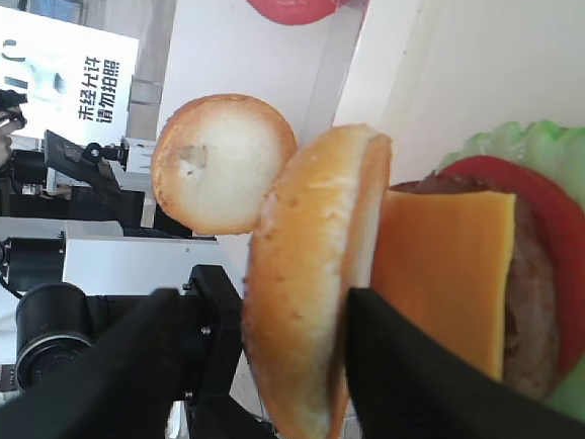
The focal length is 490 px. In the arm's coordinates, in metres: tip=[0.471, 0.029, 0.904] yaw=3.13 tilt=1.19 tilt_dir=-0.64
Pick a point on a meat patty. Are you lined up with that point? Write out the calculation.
Meat patty: at (529, 300)
Going straight down, the gripper lands at: (262, 319)
Gap right in the picture ≈ 0.026 m
Gap up in the picture ≈ 0.006 m
Picture right, in the arm's axes = (cos(yaw), sin(yaw)) = (cos(3.13), sin(3.13)) = (-1.000, 0.012)
Picture up, in the arm's axes = (-sin(yaw), cos(yaw)) = (-0.012, -1.000)
Move = gap right × picture right + gap up × picture up = 0.026 × (-1.000, 0.012) + 0.006 × (-0.012, -1.000) = (-0.026, -0.006) m
Target = tip + move = (0.471, 0.029) + (-0.026, -0.006) = (0.445, 0.023) m
Distance to move = √((-0.026)² + (-0.006)²) = 0.027 m
Lined up (within 0.02 m)? 0.027 ≥ 0.02, so no
